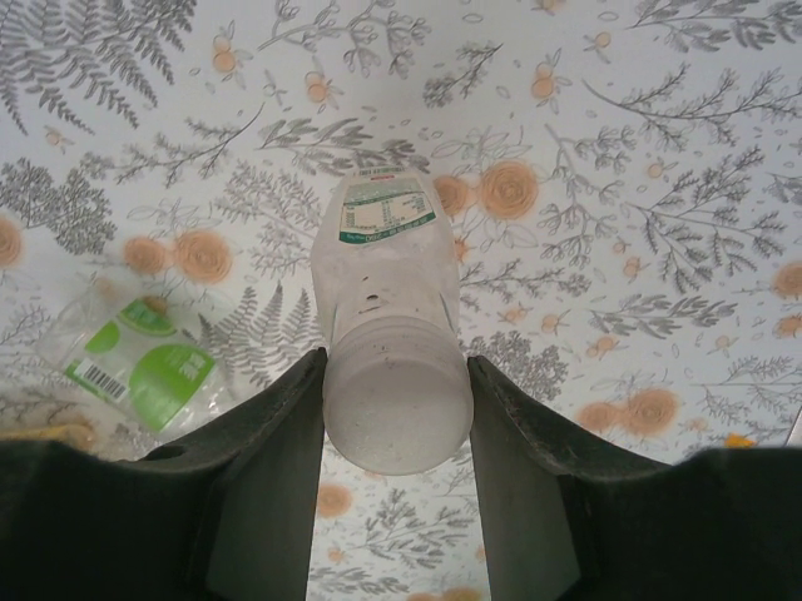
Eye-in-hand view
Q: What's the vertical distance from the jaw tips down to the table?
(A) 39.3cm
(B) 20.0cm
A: B
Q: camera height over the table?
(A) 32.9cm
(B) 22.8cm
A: A
